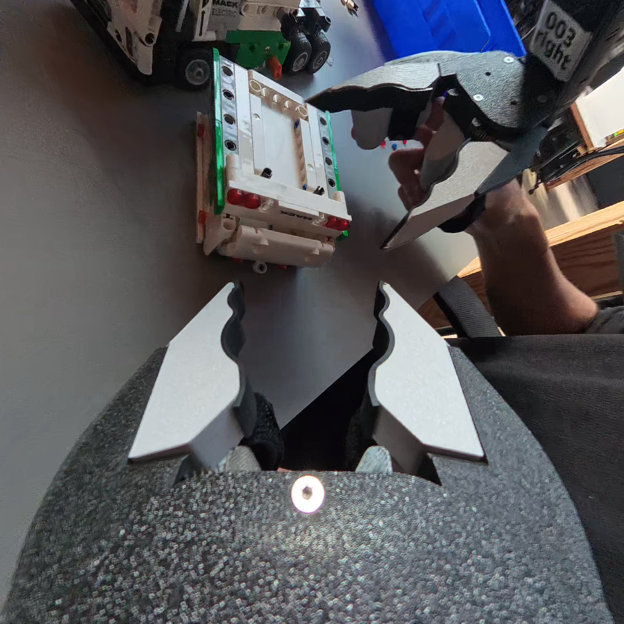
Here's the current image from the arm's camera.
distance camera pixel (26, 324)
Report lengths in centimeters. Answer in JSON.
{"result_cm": 11.8}
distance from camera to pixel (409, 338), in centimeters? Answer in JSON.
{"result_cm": 9.5}
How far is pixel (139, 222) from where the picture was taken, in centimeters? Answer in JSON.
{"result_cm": 15.3}
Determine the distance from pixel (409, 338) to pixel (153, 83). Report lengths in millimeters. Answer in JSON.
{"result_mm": 223}
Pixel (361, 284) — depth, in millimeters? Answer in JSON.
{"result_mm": 244}
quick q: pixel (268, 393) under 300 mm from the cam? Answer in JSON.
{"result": true}
